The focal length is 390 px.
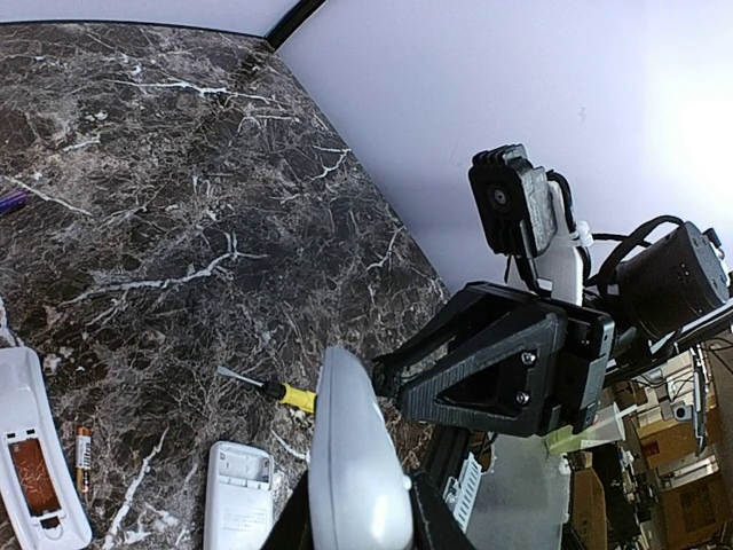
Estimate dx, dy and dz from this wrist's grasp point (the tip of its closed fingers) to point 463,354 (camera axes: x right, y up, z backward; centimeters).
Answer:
(4.3, 2.0, -7.1)

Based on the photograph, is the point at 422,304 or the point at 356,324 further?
the point at 422,304

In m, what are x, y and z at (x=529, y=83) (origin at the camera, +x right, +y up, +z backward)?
(0.309, 0.346, -0.598)

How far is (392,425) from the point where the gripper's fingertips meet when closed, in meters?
0.372

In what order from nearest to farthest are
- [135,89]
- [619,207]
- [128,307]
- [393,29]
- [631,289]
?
[631,289] < [128,307] < [135,89] < [619,207] < [393,29]

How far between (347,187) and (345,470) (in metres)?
0.594

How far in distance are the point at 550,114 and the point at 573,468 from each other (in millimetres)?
846

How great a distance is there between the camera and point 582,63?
0.543 m

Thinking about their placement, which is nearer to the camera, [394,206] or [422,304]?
[422,304]

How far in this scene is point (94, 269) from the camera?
0.866 feet

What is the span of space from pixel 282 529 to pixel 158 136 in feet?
1.377

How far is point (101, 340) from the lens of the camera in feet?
0.806

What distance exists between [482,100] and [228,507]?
2.340 feet

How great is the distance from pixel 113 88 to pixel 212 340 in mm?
304

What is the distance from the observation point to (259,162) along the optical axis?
0.485m

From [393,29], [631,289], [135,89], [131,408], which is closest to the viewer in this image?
[631,289]

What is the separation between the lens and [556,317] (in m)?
0.167

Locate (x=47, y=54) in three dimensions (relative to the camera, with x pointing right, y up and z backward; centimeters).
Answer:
(-33.7, 24.2, -28.6)

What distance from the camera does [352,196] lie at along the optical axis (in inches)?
24.71

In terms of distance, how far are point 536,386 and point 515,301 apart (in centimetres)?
4.5

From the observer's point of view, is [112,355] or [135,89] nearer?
[112,355]

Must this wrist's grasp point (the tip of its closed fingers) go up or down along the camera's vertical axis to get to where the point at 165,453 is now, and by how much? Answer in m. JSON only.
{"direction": "down", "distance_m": 0.075}

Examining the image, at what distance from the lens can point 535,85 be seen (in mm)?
596

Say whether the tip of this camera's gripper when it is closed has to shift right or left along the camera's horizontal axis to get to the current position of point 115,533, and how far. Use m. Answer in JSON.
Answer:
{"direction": "left", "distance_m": 0.161}

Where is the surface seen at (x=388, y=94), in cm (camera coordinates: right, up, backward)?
(6.3, 35.7, -71.4)

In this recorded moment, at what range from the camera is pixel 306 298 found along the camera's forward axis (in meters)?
0.437

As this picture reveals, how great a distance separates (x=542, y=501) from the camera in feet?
2.123
